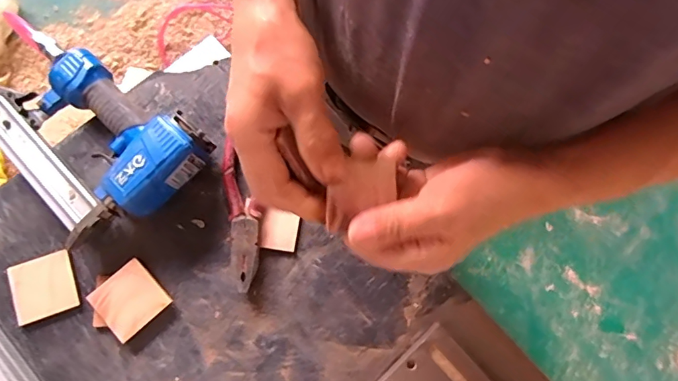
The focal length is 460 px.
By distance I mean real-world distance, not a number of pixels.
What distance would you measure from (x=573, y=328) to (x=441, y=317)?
988 millimetres

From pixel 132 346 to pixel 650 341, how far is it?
136.5 centimetres

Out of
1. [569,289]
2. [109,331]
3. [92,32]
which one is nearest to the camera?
[109,331]

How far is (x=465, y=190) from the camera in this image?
11.56 inches

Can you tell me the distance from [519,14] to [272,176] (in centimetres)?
16.9

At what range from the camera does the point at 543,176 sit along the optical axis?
11.86 inches

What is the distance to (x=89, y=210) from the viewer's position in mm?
476

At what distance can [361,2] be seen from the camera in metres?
0.294

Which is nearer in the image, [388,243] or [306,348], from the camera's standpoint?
[388,243]

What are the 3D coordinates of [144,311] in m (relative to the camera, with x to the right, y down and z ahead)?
(-0.198, 0.123, 0.472)

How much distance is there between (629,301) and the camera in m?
1.302

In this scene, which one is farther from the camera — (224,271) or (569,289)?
(569,289)

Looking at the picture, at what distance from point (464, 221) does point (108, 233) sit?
0.382 m

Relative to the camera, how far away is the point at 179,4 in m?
1.449

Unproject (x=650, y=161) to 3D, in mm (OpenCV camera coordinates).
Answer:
(211, -20, 309)

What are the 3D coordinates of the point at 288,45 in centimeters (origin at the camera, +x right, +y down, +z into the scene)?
(-3.1, -8.9, 28.2)

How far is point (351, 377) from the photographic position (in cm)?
47.6

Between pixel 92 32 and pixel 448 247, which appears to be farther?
pixel 92 32

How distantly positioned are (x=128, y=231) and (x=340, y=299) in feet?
0.778

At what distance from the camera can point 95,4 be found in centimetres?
145.4

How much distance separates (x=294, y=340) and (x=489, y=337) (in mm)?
203

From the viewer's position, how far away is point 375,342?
0.483 m

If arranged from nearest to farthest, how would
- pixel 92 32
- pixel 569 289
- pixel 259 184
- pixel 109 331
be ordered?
pixel 259 184
pixel 109 331
pixel 569 289
pixel 92 32
